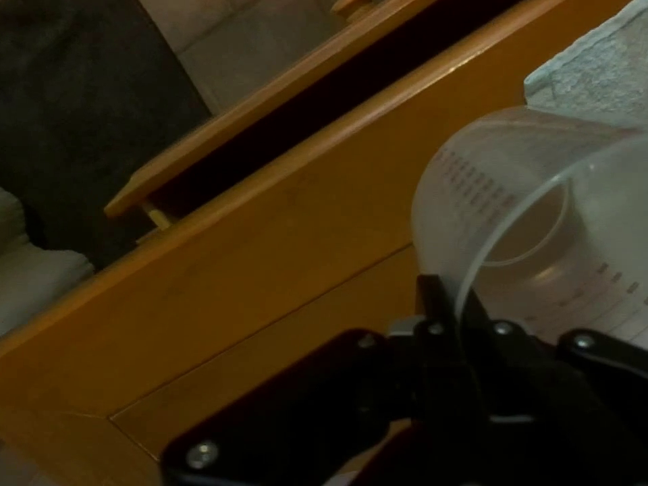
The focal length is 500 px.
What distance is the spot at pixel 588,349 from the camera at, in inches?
Around 4.4 inches.

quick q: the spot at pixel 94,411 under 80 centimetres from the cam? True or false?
true

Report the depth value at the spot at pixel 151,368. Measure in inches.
Close to 14.4 inches.

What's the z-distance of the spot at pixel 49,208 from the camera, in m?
About 1.272 metres from the camera.

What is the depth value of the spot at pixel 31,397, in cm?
Somewhere near 37.9 centimetres.

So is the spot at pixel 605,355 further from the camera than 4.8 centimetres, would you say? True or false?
true

